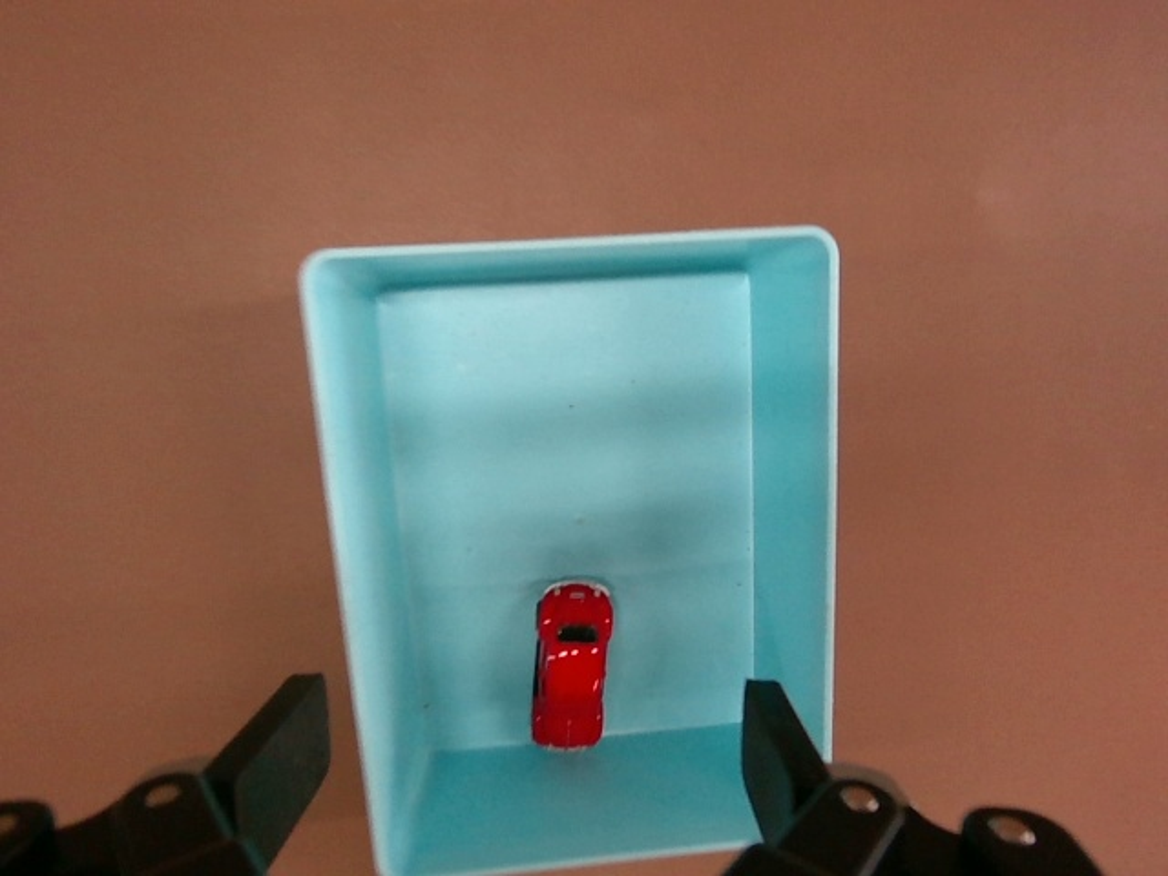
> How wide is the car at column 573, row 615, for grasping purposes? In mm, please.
~41 millimeters
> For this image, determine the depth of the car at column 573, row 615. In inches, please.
~16.5 inches
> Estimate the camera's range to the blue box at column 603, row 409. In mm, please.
~426 millimeters
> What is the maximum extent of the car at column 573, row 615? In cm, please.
~10.3 centimeters
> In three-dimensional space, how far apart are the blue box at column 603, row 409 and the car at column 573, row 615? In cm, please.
~12.4 centimeters
